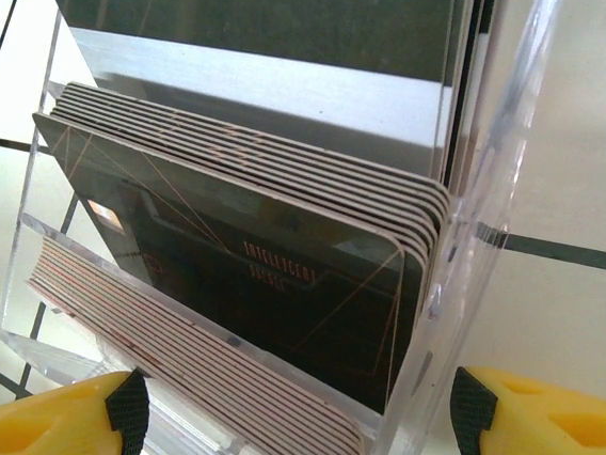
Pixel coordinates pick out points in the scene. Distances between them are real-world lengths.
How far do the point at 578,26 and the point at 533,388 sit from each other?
90mm

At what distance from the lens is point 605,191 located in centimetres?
10.0

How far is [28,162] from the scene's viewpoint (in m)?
0.19

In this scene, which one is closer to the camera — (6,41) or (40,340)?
(40,340)

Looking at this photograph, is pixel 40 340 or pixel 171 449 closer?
pixel 171 449

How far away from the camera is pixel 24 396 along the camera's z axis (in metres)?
0.17

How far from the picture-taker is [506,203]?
0.11 meters

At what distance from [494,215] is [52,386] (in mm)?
170

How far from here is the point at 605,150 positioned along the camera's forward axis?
3.99 inches

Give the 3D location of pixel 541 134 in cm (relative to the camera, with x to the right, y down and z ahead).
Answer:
(6.0, -2.3, 10.8)

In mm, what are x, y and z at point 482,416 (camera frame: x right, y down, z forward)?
(34, 36, 80)

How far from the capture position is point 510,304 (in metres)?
0.10

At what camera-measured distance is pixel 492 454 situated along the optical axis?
0.250ft

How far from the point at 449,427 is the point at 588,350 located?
0.119 feet

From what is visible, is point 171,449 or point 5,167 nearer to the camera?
point 171,449

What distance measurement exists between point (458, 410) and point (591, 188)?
61 millimetres

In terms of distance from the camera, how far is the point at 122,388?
80 mm

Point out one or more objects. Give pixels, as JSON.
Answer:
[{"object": "dark card", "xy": [269, 265]}, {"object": "credit cards", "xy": [237, 254]}, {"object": "clear stand", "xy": [504, 169]}]
